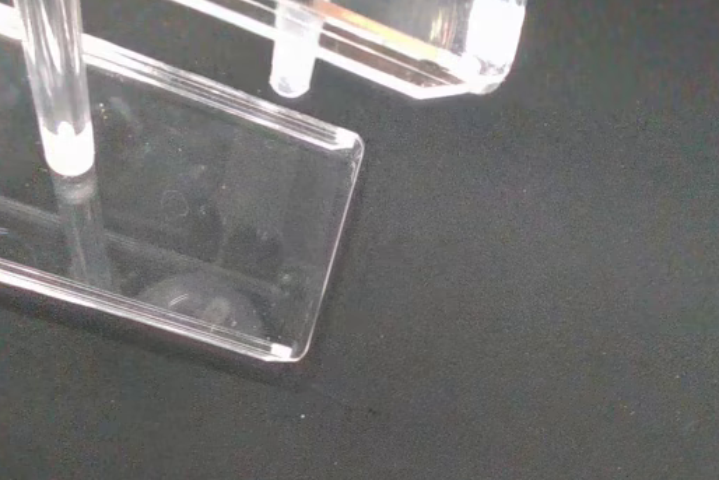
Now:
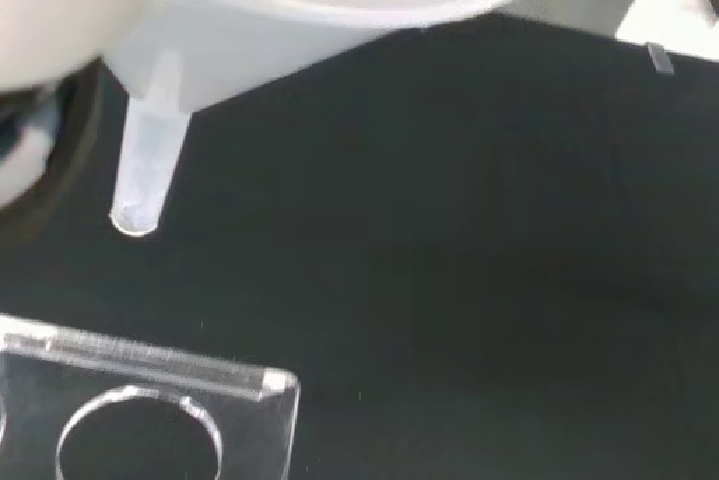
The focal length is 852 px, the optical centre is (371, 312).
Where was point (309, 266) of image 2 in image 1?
out of view
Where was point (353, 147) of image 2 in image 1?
out of view
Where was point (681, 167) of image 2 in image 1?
out of view
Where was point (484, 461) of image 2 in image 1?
[672, 85]
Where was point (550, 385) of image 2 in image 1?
out of view
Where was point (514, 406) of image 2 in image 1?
out of view
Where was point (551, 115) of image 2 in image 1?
out of view
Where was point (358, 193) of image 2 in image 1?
out of view
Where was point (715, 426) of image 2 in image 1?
out of view
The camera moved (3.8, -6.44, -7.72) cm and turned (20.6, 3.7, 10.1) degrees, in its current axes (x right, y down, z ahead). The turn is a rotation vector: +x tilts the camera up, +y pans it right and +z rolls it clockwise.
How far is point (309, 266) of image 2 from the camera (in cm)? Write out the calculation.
Match in image 1: out of view, so can't triangulate
Depth: about 55.9 cm
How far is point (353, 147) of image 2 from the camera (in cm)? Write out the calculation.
Match in image 1: out of view, so can't triangulate
Depth: about 64.5 cm
